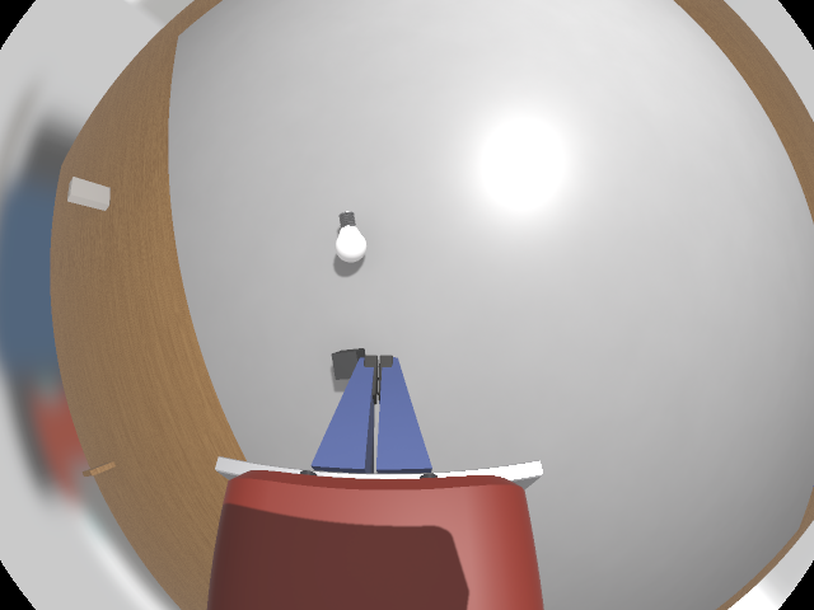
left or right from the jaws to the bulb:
left
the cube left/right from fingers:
0.036 m to the left
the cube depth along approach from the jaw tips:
0.068 m
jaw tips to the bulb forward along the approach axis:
0.131 m
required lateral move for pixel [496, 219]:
right
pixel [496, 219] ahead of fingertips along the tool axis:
0.145 m
